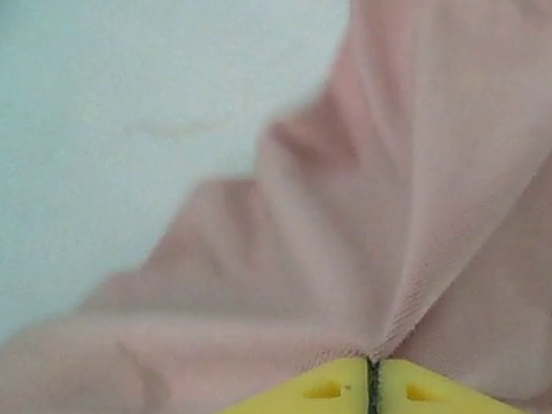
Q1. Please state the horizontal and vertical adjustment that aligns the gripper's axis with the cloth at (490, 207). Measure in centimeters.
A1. right: 4.7cm, down: 5.3cm

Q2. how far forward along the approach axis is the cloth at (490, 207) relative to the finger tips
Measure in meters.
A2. 0.148m

